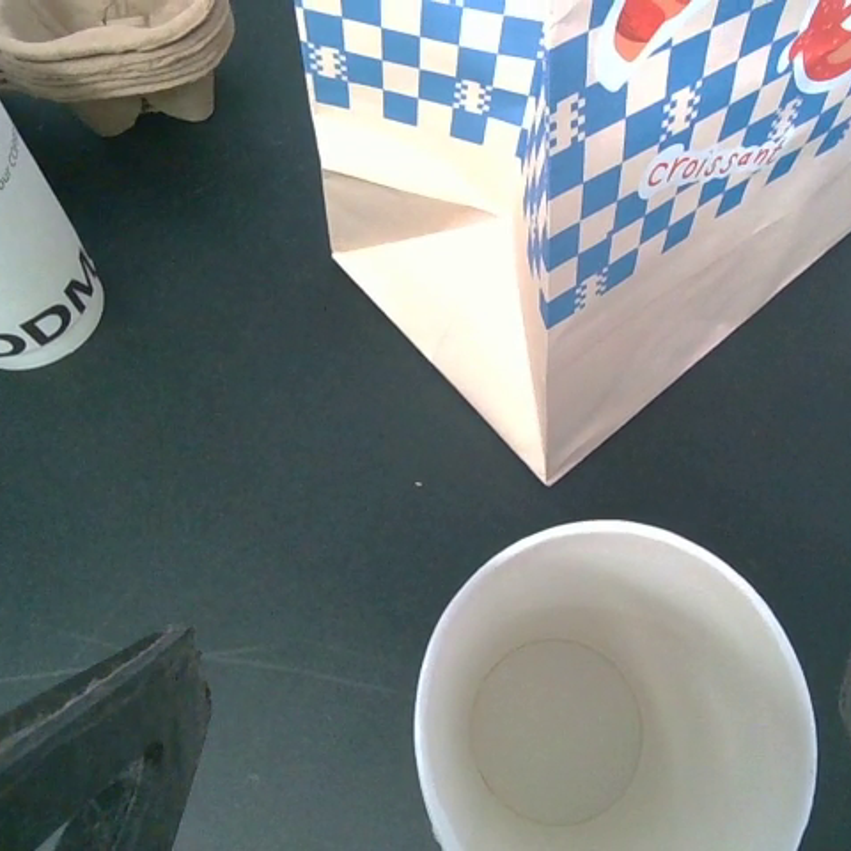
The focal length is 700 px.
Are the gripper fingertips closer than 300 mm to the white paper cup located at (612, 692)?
yes

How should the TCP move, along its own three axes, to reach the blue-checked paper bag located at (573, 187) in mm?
right: 11 mm, up: 52 mm, forward: 97 mm

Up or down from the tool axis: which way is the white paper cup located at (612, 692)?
down

